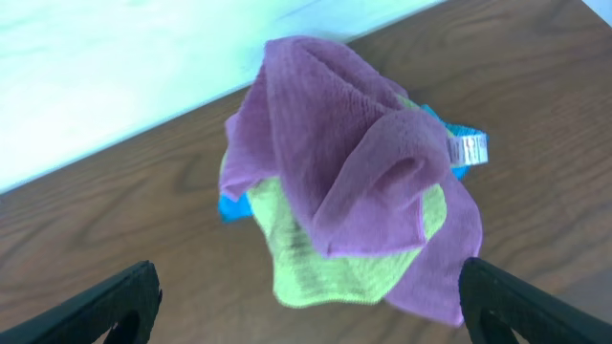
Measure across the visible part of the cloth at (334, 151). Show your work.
Actual size ≈ 17.2 cm
Edge pixels: (246, 96), (421, 205)
Size in pixels = sqrt((421 - 246)^2 + (205 - 96)^2) = 206 px
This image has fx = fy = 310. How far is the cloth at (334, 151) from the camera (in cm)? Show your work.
Distance from the camera = focal length * actual size / size in pixels = 310 * 17.2 / 206 = 25.9 cm
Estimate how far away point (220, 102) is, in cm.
40.3
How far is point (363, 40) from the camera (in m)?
0.406
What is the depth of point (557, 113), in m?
0.338
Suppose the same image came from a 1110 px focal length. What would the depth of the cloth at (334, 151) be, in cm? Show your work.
Distance from the camera = focal length * actual size / size in pixels = 1110 * 17.2 / 206 = 92.7 cm
